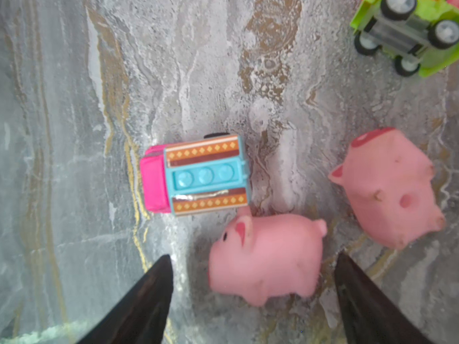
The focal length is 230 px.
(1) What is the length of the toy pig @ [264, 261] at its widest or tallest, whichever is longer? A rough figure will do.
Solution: Somewhere around 43 mm.
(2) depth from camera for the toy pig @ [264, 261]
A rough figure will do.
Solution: It's 81 mm away.
